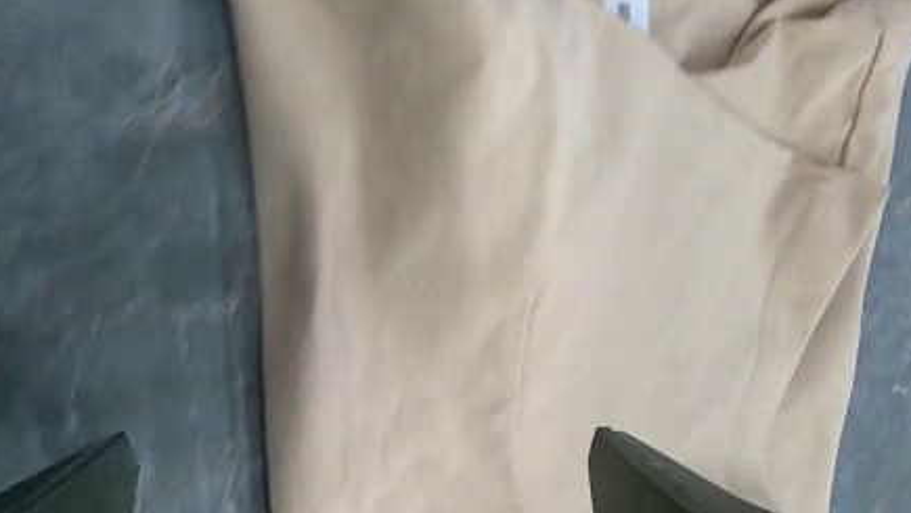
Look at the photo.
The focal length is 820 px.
Which side of the image is free of the white label seen at (629, 7), right or left? -> Left.
With col = int(2 * x / width), which index would the white label seen at (629, 7) get, column 1 or column 0? -> Column 1.
